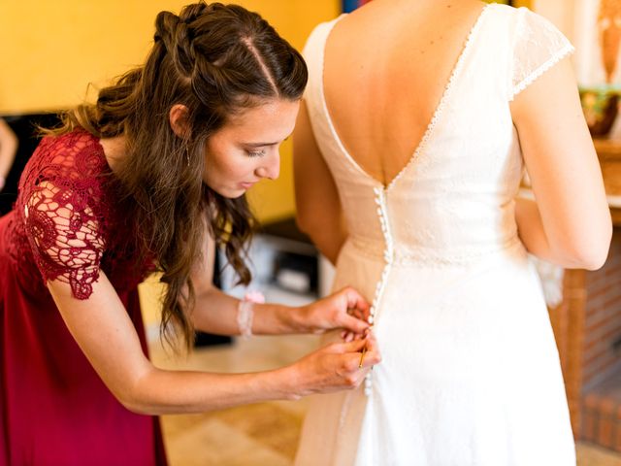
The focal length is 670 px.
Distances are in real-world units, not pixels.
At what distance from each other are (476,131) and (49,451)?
935mm

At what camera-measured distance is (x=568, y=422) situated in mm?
1172

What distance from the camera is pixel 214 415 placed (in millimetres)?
2777

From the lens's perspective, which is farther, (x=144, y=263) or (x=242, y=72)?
(x=144, y=263)

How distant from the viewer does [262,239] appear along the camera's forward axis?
371 cm

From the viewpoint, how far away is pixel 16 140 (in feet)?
8.84

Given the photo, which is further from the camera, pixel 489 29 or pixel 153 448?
pixel 153 448

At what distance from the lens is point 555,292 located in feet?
7.62

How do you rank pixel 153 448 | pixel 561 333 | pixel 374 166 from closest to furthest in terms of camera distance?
pixel 374 166, pixel 153 448, pixel 561 333

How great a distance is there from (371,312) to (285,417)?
5.45ft

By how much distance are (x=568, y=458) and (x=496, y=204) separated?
47cm

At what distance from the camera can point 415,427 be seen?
115 centimetres

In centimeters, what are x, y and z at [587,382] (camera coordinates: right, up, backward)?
(101, -55, -245)

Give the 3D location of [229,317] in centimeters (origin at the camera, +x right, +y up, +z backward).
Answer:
(-17, -17, -137)

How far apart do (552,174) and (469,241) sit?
0.63 ft

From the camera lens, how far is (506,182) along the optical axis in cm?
107

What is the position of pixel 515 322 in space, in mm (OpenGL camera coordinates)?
(342, -150, -1117)

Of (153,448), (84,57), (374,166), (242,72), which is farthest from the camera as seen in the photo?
(84,57)

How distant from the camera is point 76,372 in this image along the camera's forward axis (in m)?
1.24

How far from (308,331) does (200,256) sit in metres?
0.26

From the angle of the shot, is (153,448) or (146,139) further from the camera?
(153,448)

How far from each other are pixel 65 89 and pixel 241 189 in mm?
2283

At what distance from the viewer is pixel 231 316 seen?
53.7 inches
